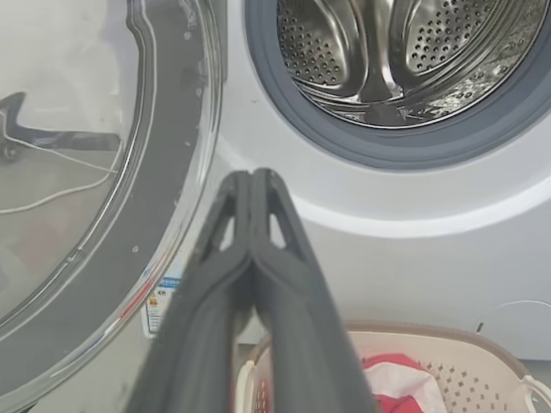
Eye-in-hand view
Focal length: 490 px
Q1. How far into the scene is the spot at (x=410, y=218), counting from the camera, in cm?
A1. 57.3 cm

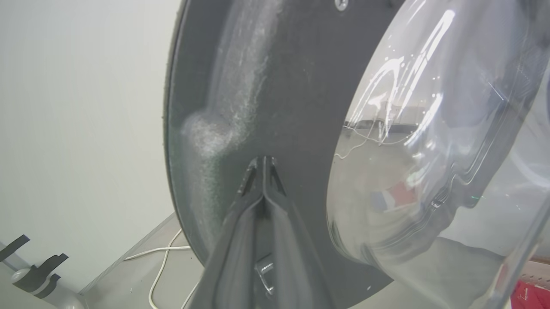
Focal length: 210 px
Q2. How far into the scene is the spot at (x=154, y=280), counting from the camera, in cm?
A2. 64.3 cm

